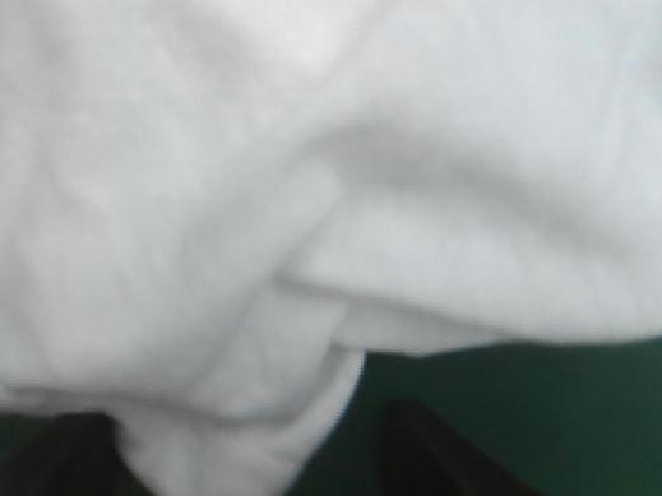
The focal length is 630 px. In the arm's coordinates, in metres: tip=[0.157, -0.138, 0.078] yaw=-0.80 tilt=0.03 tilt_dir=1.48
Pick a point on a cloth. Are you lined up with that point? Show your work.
Cloth: at (156, 213)
Spot straight below the gripper: (257, 440)
Gap right in the image ≈ -0.014 m
Gap up in the image ≈ 0.047 m
Image right, in the arm's axes = (cos(yaw), sin(yaw)) = (cos(-0.80), sin(-0.80)) = (0.697, -0.717)
Image up, in the arm's axes = (-sin(yaw), cos(yaw)) = (0.717, 0.697)
Move = gap right × image right + gap up × image up = -0.014 × (0.697, -0.717) + 0.047 × (0.717, 0.697) = (0.024, 0.043) m
New position = tip + move = (0.157, -0.138) + (0.024, 0.043) = (0.181, -0.095) m
Distance to move = √(0.024² + 0.043²) = 0.049 m
Lined up (within 0.02 m)? 0.049 ≥ 0.02, so no
